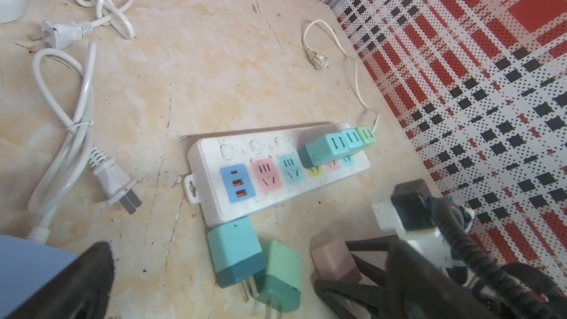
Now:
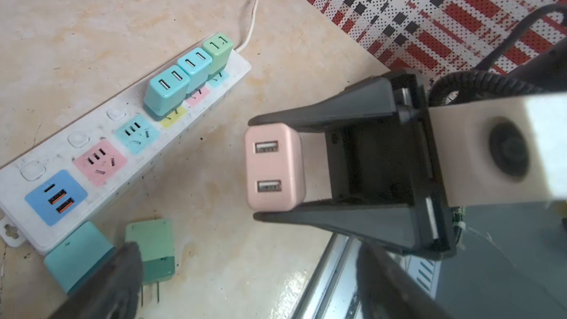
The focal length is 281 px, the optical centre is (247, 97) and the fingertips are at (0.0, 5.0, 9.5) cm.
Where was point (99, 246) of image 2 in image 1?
[254, 243]
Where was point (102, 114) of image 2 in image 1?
[272, 138]
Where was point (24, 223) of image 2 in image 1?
[216, 189]
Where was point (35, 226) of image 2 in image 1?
[222, 196]
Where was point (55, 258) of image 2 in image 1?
[226, 231]
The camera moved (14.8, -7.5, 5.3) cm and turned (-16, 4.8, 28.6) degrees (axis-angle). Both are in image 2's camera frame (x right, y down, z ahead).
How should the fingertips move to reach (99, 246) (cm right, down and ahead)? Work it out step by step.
Same point in image 1: (254, 243)
Lens distortion: small
Corrected for the turn = (254, 243) rotated by (16, -4.8, -28.6) degrees = (276, 143)
Disparity in x = 276 - 99 = 177 px
Pixels from centre = 276 - 247 = 29 px
Depth = (focal length * move right - pixels from centre * move ahead) / disparity = (281 * 14.8 - 29 * 5.3) / 177 = (4158.8 - 153.7) / 177 = 4005.1 / 177 = 22.6 cm
Right of the camera: about -11.9 cm
Down from the camera: about 11.3 cm
From the fingertips = (right, down, depth) - fingertips = (-11.9, 11.3, 22.6) - (0.0, 5.0, 9.5) = (-11.9, 6.3, 13.1) cm
Is that point where the fingertips would close? no
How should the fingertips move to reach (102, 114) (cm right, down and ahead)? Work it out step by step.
Same point in image 1: (272, 138)
Lens distortion: small
Corrected for the turn = (272, 138) rotated by (16, -4.8, -28.6) degrees = (246, 51)
Disparity in x = 246 - 102 = 144 px
Pixels from centre = 246 - 247 = -1 px
Depth = (focal length * move right - pixels from centre * move ahead) / disparity = (281 * 14.8 - (-1) * 5.3) / 144 = (4158.8 - (-5.3)) / 144 = 4164.1 / 144 = 28.9 cm
Right of the camera = (x - centre x) * depth / focal length = (102 - 247) * 28.9 / 281 = -14.9 cm
Down from the camera = (y - centre y) * depth / focal length = (114 - 97) * 28.9 / 281 = 1.7 cm
From the fingertips = (right, down, depth) - fingertips = (-14.9, 1.7, 28.9) - (0.0, 5.0, 9.5) = (-14.9, -3.3, 19.4) cm
Is that point where the fingertips would close? no
